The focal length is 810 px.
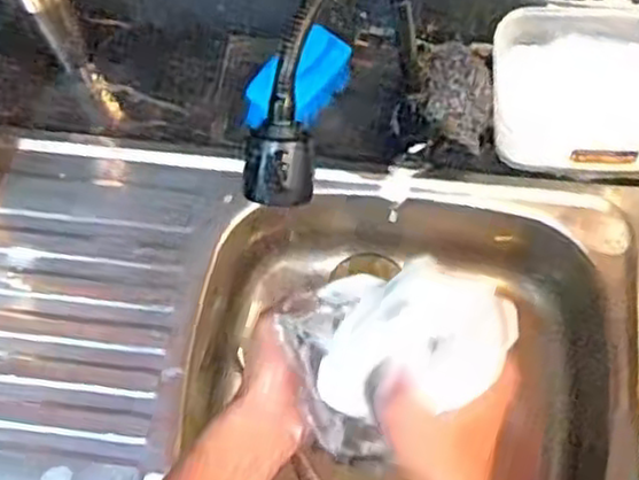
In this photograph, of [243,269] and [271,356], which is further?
[243,269]

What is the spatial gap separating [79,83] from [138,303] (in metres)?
0.257

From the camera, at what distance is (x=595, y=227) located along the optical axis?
748mm

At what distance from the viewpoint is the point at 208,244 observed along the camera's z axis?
759mm

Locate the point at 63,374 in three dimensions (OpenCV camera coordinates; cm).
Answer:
(-23.0, 12.2, 72.9)

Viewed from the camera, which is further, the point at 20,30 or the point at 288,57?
the point at 20,30

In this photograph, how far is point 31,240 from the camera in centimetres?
79.0

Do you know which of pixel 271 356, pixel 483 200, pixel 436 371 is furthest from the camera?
pixel 483 200

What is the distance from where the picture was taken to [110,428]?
0.695 meters

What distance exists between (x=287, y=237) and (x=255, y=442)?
1.185 ft

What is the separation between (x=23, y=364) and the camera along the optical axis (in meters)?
0.732

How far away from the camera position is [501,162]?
78.5 centimetres

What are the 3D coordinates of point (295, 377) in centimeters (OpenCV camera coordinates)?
(-1.6, 9.3, 54.2)

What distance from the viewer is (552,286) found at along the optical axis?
83.2 centimetres

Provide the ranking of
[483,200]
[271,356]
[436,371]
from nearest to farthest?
1. [436,371]
2. [271,356]
3. [483,200]

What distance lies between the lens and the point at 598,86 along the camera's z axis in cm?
77.7

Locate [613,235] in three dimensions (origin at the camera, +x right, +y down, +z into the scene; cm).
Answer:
(27.0, -0.3, 74.0)

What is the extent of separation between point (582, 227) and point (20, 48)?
0.578m

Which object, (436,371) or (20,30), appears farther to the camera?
(20,30)

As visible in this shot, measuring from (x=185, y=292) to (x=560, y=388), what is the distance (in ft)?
1.249

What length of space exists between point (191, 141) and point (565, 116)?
1.221 feet

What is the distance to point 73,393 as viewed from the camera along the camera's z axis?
71.2 centimetres

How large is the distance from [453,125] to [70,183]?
0.398m
